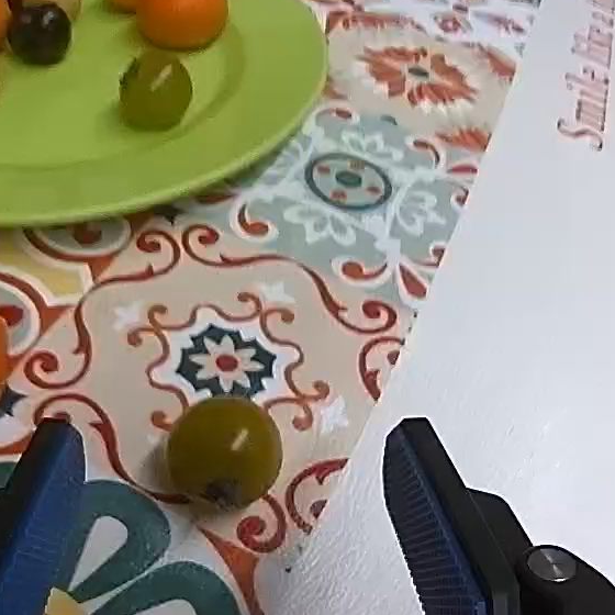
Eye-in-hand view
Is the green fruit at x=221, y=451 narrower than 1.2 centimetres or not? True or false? False
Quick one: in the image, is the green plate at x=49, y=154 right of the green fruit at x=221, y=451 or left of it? Left
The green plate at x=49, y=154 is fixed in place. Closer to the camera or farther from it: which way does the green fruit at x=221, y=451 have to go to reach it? Farther
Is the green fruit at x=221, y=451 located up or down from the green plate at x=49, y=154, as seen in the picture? Down
